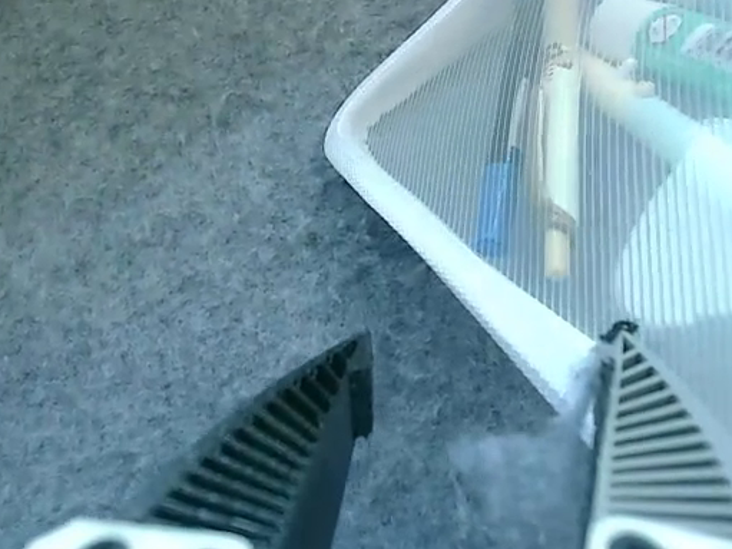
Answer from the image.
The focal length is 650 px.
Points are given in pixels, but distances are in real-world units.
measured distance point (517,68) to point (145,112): 13.2 centimeters
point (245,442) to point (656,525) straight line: 5.9 centimeters
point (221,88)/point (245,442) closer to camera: point (245,442)
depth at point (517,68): 19.5 centimeters
